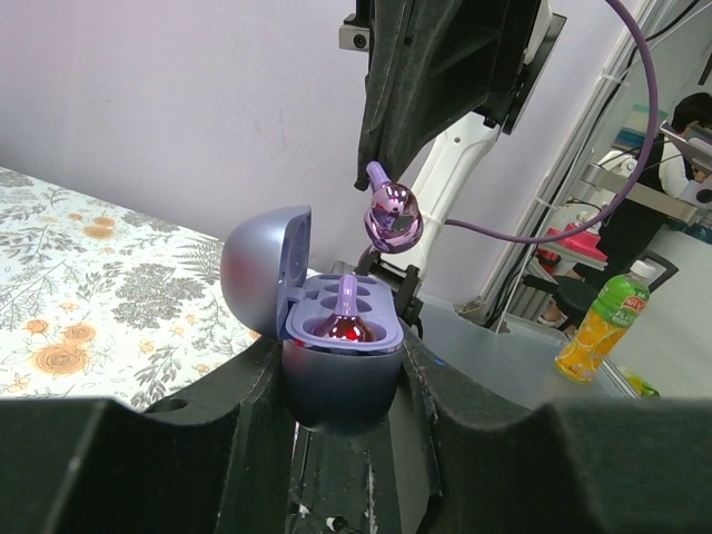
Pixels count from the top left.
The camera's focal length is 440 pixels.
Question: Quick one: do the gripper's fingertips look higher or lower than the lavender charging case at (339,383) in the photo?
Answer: Higher

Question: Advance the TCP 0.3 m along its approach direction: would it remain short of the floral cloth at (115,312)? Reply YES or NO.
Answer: NO

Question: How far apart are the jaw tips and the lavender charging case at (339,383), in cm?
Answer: 5.9 cm

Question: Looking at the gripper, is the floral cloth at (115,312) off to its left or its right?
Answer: Left

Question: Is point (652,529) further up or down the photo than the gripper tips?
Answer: Down

